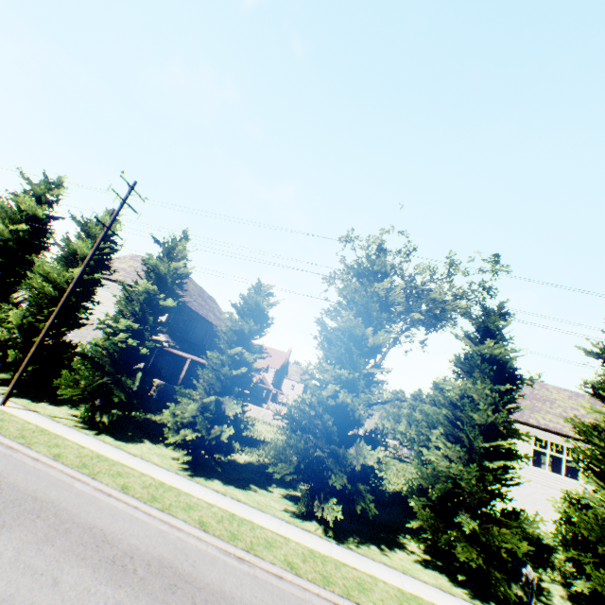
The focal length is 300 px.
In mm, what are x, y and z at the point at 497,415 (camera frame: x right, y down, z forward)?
(7083, 4099, 10977)

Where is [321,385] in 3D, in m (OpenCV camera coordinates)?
(0.83, 3.53, 12.90)

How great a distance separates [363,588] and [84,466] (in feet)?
29.5

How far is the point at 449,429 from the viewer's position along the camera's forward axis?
11.9 m

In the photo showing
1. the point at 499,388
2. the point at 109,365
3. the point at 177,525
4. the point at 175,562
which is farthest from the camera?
the point at 109,365

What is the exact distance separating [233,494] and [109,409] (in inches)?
268

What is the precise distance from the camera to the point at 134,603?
5262mm

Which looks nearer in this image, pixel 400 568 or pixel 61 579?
pixel 61 579

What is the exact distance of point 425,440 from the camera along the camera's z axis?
149 feet

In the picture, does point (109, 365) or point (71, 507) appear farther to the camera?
point (109, 365)

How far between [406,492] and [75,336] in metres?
25.5

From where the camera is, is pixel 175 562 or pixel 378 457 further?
pixel 378 457

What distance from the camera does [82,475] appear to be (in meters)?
8.95

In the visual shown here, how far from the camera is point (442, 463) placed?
11883 mm

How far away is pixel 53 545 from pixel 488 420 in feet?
42.9

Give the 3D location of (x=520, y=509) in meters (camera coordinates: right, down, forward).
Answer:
(7.74, 7.37, 10.75)

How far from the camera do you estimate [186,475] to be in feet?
39.9

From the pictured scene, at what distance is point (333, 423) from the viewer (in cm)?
1273

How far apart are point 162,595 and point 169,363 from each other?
21397 millimetres

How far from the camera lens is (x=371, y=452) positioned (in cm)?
1139

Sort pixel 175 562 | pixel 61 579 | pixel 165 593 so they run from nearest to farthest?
pixel 61 579
pixel 165 593
pixel 175 562

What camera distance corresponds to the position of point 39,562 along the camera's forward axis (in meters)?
5.44

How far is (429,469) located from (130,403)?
543 inches
